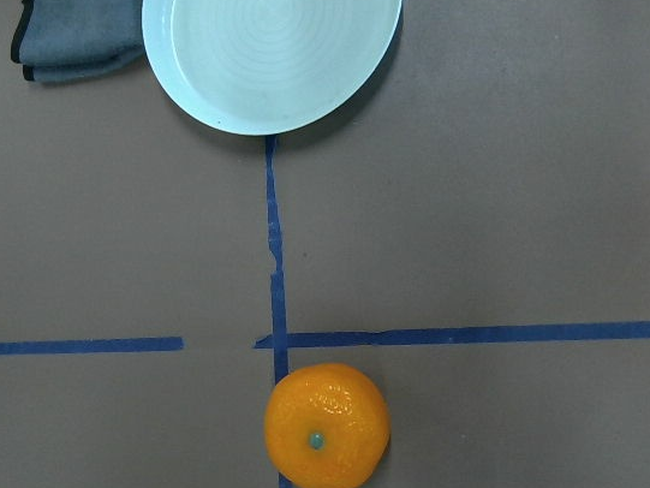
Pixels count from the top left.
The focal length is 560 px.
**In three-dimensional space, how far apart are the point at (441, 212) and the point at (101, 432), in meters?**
0.291 meters

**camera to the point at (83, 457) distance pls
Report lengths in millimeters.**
408 millimeters

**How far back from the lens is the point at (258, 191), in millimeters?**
388 millimeters

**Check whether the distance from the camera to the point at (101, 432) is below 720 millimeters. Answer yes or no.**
Yes

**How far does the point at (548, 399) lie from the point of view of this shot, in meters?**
0.336 meters

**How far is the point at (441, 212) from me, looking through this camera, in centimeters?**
35.7 centimeters

